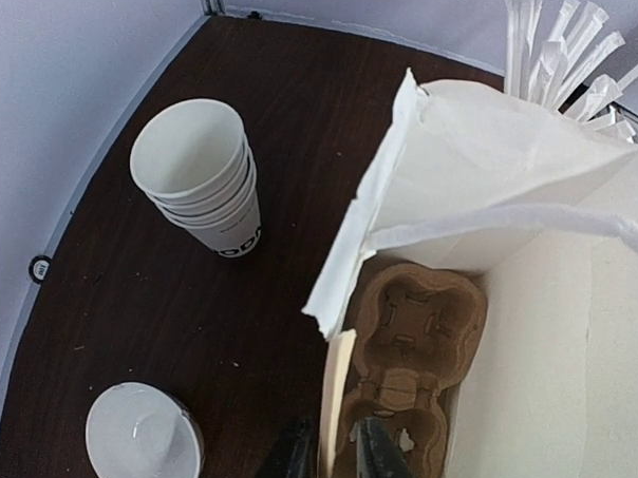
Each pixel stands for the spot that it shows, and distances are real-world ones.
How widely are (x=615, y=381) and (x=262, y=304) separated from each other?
1.014ft

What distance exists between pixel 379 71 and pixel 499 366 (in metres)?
0.428

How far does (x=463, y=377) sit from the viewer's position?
26.7 centimetres

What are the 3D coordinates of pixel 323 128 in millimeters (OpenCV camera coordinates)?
(5, -141, 438)

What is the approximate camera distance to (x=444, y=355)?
0.932 ft

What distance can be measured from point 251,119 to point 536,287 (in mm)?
386

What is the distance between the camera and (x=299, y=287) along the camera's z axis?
0.361 meters

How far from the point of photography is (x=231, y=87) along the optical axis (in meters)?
0.471

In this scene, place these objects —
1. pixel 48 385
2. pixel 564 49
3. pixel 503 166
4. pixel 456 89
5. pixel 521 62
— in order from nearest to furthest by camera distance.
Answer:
pixel 456 89
pixel 503 166
pixel 564 49
pixel 521 62
pixel 48 385

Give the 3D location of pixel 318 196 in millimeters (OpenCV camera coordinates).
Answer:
(-1, -48, 400)

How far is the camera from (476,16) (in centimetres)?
45.8

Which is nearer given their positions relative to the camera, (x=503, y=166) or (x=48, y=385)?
(x=503, y=166)

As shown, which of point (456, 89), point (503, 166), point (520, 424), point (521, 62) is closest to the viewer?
point (456, 89)

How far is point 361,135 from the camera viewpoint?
1.417 feet

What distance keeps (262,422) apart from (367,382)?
0.115 m

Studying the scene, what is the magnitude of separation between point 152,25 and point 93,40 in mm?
128

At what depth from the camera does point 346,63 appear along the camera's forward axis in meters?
0.485

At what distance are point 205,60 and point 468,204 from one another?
486 millimetres

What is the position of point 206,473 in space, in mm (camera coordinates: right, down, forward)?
(-114, 232, 289)

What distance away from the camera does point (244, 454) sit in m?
0.298

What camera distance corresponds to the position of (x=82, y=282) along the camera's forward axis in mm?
365

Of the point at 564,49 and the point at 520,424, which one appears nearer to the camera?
the point at 520,424

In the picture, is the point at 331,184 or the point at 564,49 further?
the point at 331,184
